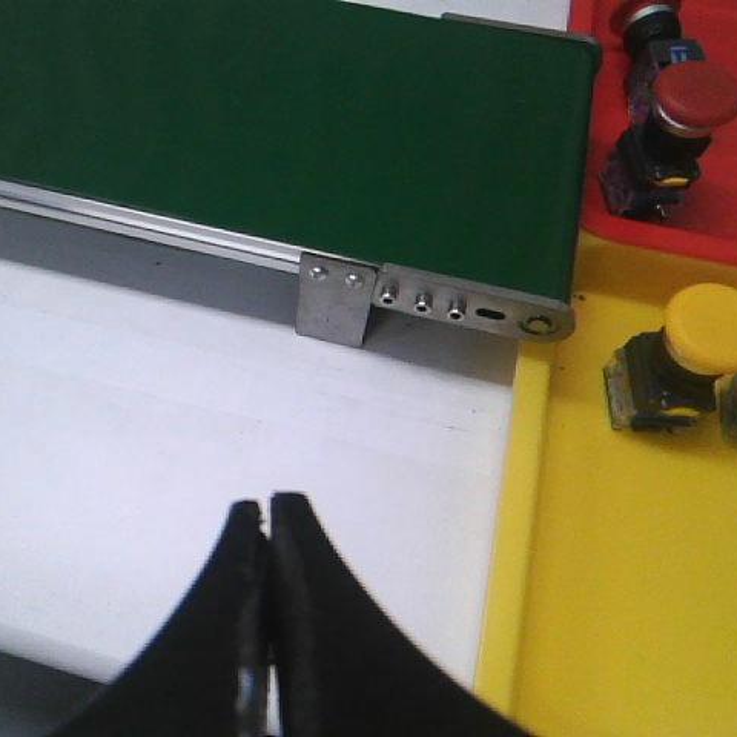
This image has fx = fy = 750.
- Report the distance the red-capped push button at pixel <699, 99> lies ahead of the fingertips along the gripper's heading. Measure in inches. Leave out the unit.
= 10.3
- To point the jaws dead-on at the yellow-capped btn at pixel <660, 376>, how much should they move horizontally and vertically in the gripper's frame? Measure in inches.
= 6.3 right, then 2.0 down
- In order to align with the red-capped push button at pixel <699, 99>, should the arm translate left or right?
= right
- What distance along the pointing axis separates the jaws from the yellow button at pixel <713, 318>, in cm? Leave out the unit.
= 17.7
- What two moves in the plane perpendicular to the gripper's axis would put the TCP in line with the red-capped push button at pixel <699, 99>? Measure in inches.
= 7.5 right, then 2.2 up
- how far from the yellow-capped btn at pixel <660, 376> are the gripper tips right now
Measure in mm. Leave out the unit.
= 256
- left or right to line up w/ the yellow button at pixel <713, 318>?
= right
